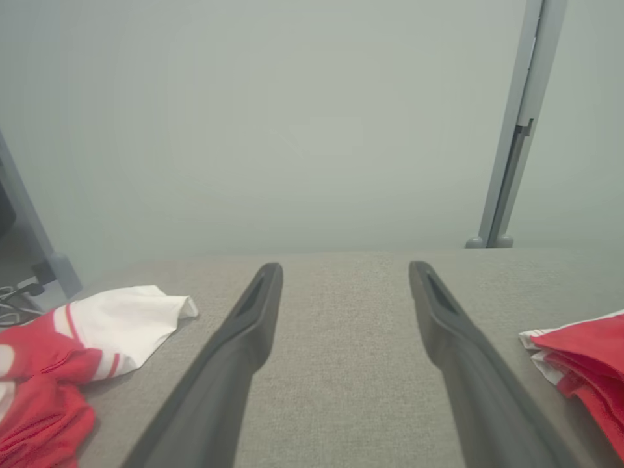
Estimate depth: the surface at (x=394, y=119).
(1) 17.6 cm
(2) 61.0 cm
(3) 113.3 cm
(4) 32.8 cm
-> 2
what is the distance from camera to the surface at (x=41, y=294) minus the distance to the surface at (x=562, y=405)
(1) 123.1 cm
(2) 176.7 cm
(3) 85.8 cm
-> 3
How much distance separates the camera from the surface at (x=124, y=166)?
(1) 32.8 cm
(2) 67.8 cm
(3) 15.8 cm
-> 2
please estimate depth for the surface at (x=261, y=162)
(1) 116.7 cm
(2) 37.5 cm
(3) 66.1 cm
(4) 206.1 cm
-> 3
Camera-to-surface at (x=415, y=220) range?
(1) 104.6 cm
(2) 69.8 cm
-> 2
How far away from the viewer does the surface at (x=602, y=305) sit?
(1) 8.8 cm
(2) 4.9 cm
(3) 15.8 cm
(4) 28.3 cm
-> 4
